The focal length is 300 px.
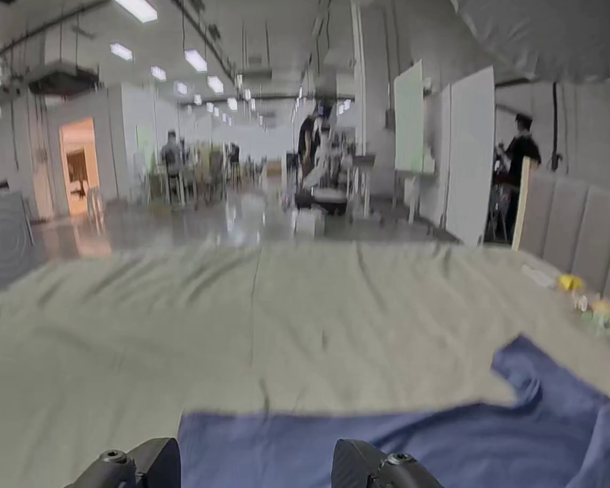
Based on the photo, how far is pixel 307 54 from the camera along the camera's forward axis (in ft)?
22.52

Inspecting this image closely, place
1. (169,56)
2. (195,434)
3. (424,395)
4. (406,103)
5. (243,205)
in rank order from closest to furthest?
(195,434), (424,395), (406,103), (243,205), (169,56)

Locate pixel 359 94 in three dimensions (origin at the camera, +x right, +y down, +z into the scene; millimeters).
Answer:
(1123, -2969, 5619)

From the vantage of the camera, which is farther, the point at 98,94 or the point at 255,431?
the point at 98,94

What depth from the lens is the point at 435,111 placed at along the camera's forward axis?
11.932 feet

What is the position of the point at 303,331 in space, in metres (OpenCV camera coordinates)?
(-0.001, 0.145, 0.495)

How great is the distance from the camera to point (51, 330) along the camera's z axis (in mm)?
440

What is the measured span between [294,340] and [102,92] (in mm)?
7742

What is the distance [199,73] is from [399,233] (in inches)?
242.08

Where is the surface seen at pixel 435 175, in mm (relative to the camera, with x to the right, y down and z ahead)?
(1706, -945, 3784)

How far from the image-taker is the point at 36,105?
15.809ft

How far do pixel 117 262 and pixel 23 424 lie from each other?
2.252 ft

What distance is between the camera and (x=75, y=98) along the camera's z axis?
5329 millimetres

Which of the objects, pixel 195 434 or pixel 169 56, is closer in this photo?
pixel 195 434

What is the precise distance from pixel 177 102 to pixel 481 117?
6.48 m

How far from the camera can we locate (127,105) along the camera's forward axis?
5815 millimetres

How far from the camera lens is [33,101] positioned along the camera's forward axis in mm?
4700

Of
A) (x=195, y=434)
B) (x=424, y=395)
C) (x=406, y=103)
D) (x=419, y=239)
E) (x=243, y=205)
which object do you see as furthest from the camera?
(x=243, y=205)

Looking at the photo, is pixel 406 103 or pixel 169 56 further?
pixel 169 56

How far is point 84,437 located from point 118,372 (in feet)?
0.41

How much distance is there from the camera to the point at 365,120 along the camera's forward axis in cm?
551.2

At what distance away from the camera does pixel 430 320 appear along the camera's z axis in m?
0.55

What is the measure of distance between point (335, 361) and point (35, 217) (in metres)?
7.65
